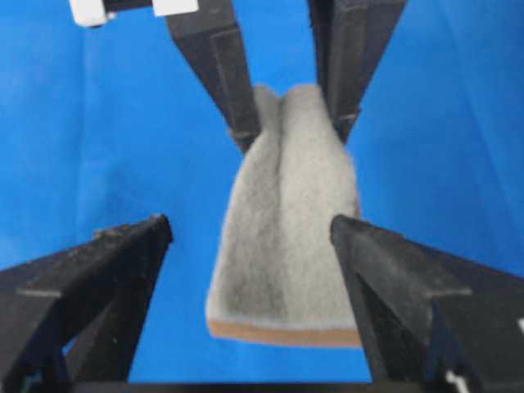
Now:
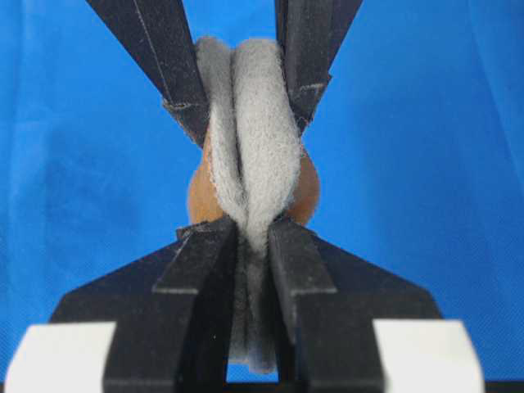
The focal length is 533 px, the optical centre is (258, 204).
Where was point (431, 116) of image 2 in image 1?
[438, 155]
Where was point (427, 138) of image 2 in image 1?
[436, 173]
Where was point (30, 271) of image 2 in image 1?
hidden
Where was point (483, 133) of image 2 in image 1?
[484, 168]
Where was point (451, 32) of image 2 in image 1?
[453, 83]
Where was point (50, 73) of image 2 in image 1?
[108, 124]
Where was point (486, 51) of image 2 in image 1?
[484, 99]
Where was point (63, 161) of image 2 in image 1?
[120, 197]
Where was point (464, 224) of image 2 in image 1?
[471, 246]
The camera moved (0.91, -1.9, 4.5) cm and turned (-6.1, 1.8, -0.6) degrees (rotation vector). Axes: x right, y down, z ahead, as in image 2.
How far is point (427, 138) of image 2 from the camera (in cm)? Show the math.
Same point in image 1: (436, 173)
Lens distortion: small
Corrected for the turn = (436, 173) rotated by (6.1, -1.8, 0.6) degrees = (420, 118)
Shift in y = 118 - 138 = -20 px
Pixels from centre = 118 - 204 = -86 px
Depth = (focal length × move down - pixels from centre × move ahead) / shift = (533 × (-1.9) - (-86) × 4.5) / (-20) = (-1012.7 - (-387)) / (-20) = -625.7 / (-20) = 31.3 cm
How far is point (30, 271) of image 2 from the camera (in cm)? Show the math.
Same point in image 1: hidden, so can't triangulate
Estimated depth ≈ 28.4 cm
